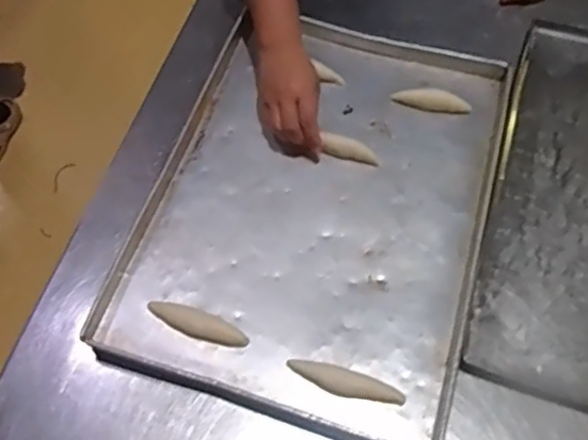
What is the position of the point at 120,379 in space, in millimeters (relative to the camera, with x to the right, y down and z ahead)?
(-184, 168, 672)

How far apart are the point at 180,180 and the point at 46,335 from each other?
23.8 centimetres

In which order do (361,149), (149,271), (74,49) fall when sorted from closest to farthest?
1. (149,271)
2. (361,149)
3. (74,49)

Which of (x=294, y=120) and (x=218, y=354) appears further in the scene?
(x=294, y=120)

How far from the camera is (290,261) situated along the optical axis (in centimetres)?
74.4

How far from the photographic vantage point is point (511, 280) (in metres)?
0.728

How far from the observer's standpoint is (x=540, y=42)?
2.948 ft

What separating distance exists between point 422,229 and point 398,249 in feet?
0.130

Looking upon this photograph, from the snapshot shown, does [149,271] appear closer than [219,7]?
Yes

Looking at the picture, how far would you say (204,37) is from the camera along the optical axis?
0.900 m

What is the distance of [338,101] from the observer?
857mm

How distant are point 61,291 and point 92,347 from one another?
0.084m

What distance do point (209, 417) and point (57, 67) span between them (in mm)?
1802

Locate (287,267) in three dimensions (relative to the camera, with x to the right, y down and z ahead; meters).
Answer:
(-0.008, 0.055, 0.739)

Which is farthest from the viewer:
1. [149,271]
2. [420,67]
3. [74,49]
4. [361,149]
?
[74,49]

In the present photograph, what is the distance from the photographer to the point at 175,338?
2.255 ft

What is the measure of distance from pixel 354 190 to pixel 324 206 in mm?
44

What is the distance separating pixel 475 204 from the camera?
2.526ft

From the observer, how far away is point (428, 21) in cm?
93.8

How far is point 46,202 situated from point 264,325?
4.542 ft

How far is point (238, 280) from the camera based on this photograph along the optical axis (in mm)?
729

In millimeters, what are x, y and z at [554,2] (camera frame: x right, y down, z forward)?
(379, -318, 934)

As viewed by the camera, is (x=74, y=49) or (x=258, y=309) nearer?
(x=258, y=309)
